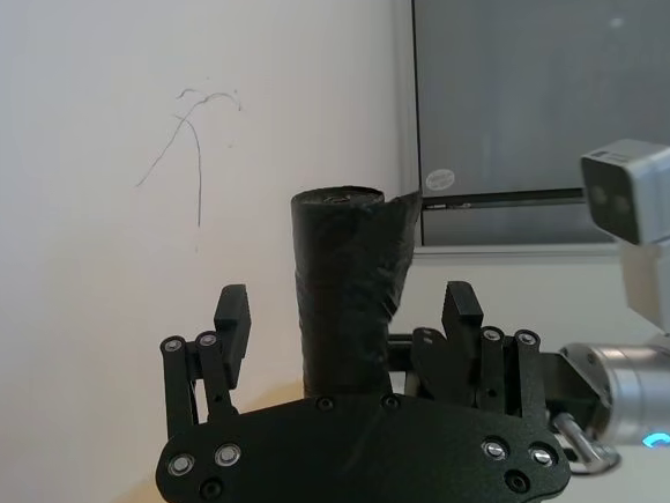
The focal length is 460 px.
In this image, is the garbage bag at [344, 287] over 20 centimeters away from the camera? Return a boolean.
false

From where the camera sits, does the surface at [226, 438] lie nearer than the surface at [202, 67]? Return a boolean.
true

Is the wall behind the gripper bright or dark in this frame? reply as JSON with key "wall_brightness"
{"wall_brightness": "bright"}

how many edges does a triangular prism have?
A triangular prism has nine edges.

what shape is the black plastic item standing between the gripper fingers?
a cylindrical roll

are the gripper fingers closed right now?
no, they're open

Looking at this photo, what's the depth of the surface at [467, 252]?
Roughly 106.4 centimeters from the viewpoint.

